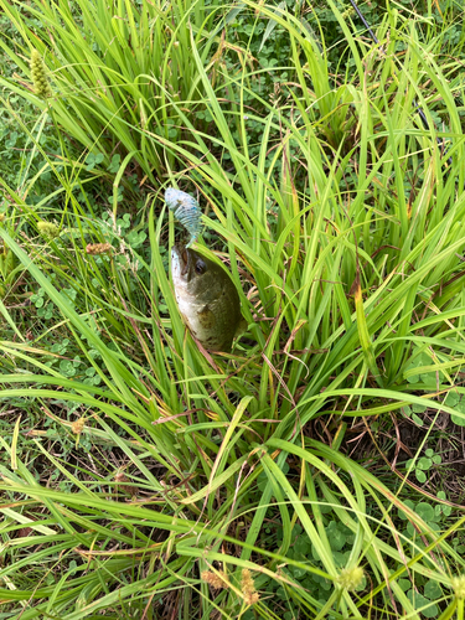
I'd like to know the width of the blue lure at x=185, y=212.
24 millimeters
What's the fish at x=206, y=299's width?
65 millimeters
How far away from the viewer does the blue lure at x=185, y=212 sit?
539 millimeters
